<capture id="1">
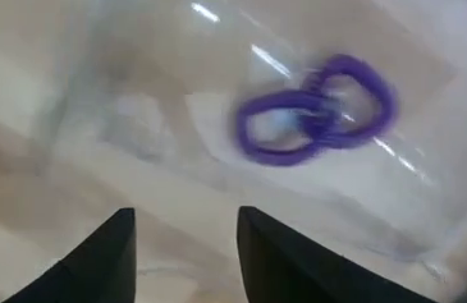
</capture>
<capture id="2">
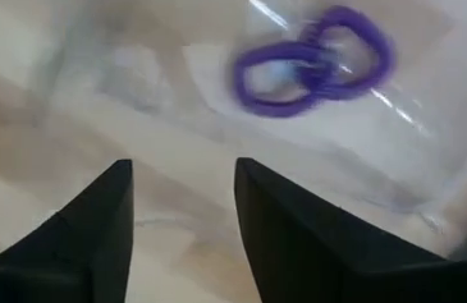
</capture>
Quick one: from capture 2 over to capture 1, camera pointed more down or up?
up
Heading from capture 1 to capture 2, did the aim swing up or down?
down
